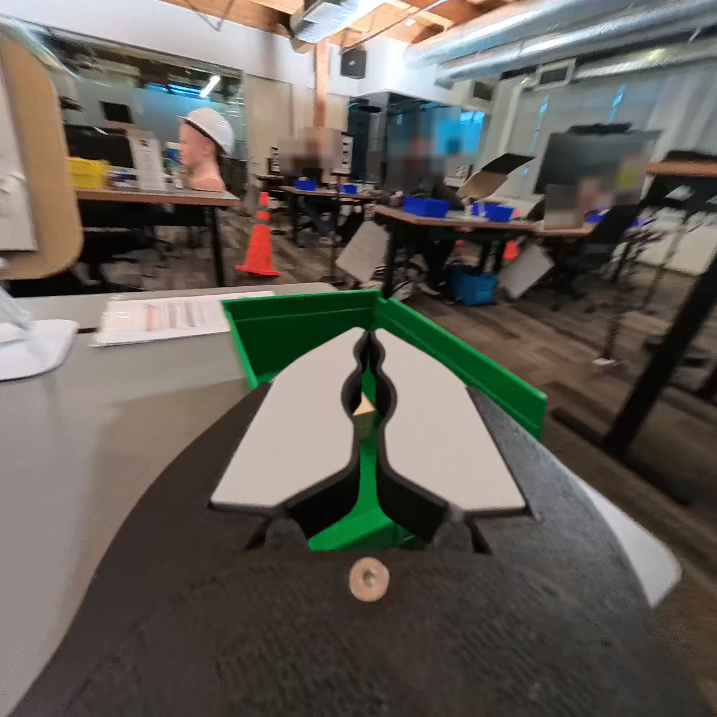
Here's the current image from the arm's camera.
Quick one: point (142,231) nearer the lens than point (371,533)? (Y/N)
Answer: N
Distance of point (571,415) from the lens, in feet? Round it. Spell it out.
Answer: five feet
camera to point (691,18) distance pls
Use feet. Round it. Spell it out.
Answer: eleven feet
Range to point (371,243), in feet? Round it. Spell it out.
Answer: nine feet
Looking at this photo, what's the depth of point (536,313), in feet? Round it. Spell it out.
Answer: nine feet
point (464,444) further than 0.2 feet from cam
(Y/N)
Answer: Y
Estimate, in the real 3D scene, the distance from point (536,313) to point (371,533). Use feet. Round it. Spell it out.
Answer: ten feet
